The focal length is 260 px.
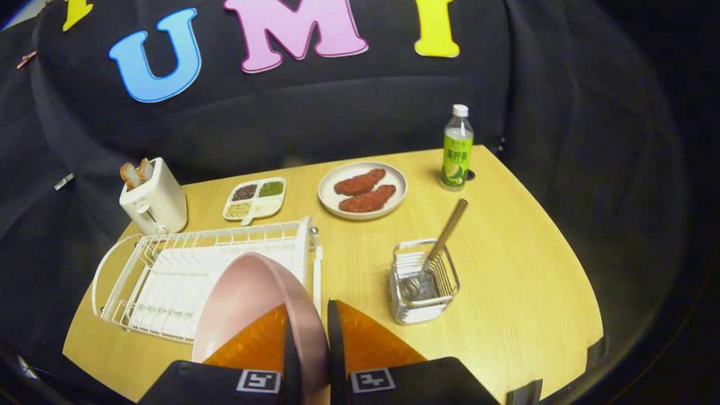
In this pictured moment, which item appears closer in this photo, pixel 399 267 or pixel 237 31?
pixel 399 267

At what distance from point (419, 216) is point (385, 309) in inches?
9.05

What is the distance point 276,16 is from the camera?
1.517ft

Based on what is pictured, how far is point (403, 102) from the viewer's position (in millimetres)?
705

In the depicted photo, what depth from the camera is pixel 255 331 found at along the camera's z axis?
3.89 inches

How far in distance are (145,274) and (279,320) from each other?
1.787ft

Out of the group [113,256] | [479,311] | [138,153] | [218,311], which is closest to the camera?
[218,311]

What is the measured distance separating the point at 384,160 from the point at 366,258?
0.36 meters

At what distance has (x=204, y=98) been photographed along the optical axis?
0.57 meters

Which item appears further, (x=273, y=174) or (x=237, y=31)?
(x=273, y=174)

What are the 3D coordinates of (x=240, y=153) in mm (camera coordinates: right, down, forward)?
(-359, -175, 709)

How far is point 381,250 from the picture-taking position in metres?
0.45

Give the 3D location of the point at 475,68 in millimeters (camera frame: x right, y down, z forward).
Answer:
(407, -494, 672)

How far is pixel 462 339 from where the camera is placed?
297 mm

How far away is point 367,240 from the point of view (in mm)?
476

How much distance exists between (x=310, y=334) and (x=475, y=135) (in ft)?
3.05

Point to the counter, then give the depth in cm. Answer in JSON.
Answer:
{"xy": [514, 275], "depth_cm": 36.7}

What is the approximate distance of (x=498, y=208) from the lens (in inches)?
19.80
